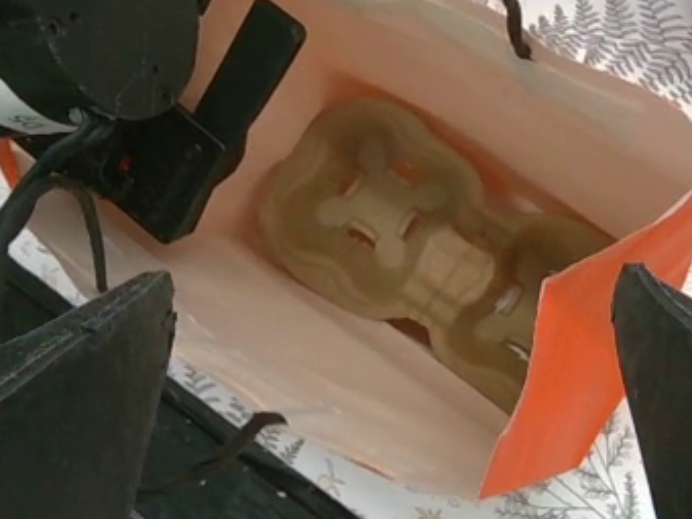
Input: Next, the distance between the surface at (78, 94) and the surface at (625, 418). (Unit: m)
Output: 0.356 meters.
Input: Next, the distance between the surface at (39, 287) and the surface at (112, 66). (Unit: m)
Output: 0.429 meters.
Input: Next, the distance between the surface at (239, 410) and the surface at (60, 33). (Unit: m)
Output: 0.371 meters.
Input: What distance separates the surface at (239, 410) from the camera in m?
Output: 0.501 meters.
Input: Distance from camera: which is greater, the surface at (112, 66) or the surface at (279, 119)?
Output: The surface at (279, 119).
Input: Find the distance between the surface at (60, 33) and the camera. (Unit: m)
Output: 0.155 meters.
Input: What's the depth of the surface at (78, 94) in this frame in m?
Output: 0.165 meters.
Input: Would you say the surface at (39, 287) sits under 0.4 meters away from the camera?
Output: No.
